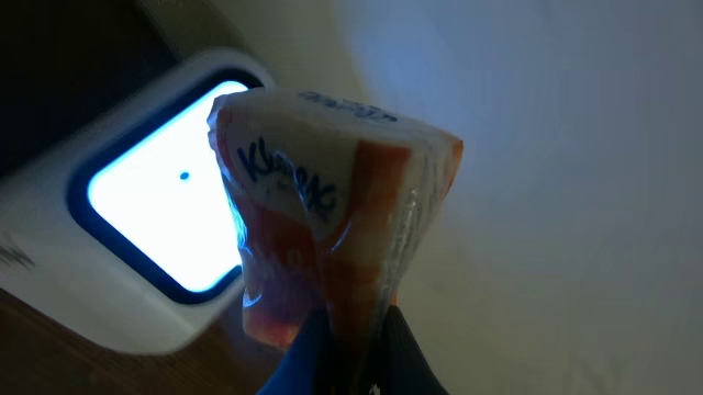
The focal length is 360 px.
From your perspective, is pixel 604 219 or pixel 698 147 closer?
pixel 698 147

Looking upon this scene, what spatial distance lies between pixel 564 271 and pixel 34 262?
0.844 feet

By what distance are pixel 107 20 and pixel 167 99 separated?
0.312ft

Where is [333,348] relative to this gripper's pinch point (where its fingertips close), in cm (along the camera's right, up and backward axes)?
(-0.3, 0.0, 1.3)

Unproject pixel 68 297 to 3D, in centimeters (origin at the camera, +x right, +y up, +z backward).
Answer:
(-10.9, -4.0, -13.7)

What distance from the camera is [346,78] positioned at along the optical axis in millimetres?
187

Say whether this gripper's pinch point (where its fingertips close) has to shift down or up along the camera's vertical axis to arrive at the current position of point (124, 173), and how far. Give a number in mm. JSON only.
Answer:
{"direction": "up", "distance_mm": 43}

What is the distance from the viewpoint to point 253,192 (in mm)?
93

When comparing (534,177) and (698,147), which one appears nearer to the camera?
(698,147)

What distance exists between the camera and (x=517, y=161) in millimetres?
178

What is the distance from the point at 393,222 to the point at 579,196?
149 millimetres

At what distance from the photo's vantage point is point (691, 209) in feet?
0.523

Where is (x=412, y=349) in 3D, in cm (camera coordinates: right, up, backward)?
(1.3, -3.0, -7.0)

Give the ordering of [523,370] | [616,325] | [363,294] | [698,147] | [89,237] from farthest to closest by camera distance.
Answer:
1. [523,370]
2. [616,325]
3. [698,147]
4. [89,237]
5. [363,294]

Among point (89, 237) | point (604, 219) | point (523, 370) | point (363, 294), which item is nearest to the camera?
point (363, 294)

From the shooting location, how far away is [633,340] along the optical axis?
0.227m

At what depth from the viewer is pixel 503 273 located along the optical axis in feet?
0.768

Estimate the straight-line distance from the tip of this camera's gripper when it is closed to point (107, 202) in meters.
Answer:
0.095

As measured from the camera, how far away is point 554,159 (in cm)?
17.0

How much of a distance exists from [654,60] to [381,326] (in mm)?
142

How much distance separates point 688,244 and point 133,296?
24.9 cm

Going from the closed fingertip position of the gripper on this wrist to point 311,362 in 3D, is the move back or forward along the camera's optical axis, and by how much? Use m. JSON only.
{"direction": "back", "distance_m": 0.030}

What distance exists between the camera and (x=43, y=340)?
158 mm

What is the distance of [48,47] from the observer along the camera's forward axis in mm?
165

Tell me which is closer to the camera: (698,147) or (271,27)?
(698,147)

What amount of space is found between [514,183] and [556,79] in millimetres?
58

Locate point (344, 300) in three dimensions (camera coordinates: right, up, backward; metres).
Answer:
(-0.001, -0.023, -0.079)
